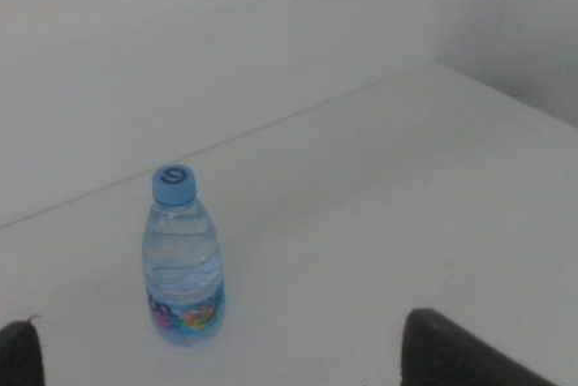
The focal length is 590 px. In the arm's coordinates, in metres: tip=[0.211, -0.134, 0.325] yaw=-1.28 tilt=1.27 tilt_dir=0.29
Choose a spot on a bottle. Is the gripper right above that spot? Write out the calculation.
Bottle: at (182, 256)
Where the gripper would land: below the image
Gap right in the image ≈ -0.026 m
Gap up in the image ≈ 0.249 m
Image right, in the arm's axes = (cos(yaw), sin(yaw)) = (cos(-1.28), sin(-1.28)) = (0.287, -0.958)
Image up, in the arm's axes = (-sin(yaw), cos(yaw)) = (0.958, 0.287)
Move = gap right × image right + gap up × image up = -0.026 × (0.287, -0.958) + 0.249 × (0.958, 0.287) = (0.231, 0.096) m
New position = tip + move = (0.211, -0.134) + (0.231, 0.096) = (0.442, -0.038) m
Length of the move = √(0.231² + 0.096²) = 0.250 m
Lined up (within 0.02 m)? 0.250 ≥ 0.02, so no
